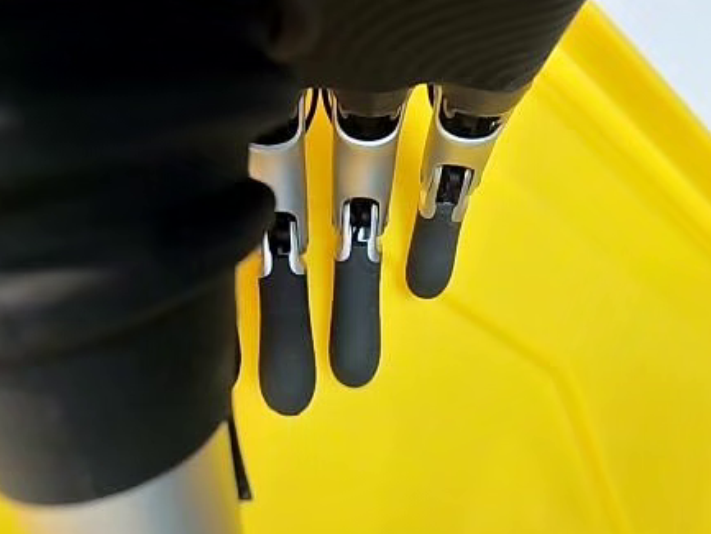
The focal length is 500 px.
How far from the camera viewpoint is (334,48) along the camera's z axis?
0.073m

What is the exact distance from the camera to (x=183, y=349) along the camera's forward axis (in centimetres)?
5.4

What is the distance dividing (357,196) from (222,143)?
8.0 centimetres

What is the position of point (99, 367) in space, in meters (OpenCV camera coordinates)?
(-0.026, 0.010, 0.049)

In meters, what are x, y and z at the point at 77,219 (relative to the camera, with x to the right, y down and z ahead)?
(-0.026, -0.004, 0.044)

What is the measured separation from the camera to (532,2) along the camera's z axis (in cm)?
6.6

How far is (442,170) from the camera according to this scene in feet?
0.432

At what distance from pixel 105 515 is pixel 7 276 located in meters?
0.028

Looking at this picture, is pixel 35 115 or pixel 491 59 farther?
pixel 491 59

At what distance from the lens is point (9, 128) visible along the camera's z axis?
0.039 meters

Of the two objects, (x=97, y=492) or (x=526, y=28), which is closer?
(x=97, y=492)

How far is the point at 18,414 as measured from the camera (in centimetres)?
4.8

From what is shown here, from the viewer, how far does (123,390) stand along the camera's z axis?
5.1cm

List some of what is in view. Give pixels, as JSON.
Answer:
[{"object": "yellow lid", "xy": [555, 465]}]

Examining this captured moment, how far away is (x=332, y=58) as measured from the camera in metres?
0.075

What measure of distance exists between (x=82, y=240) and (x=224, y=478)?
0.037 m

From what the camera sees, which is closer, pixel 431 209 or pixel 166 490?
pixel 166 490
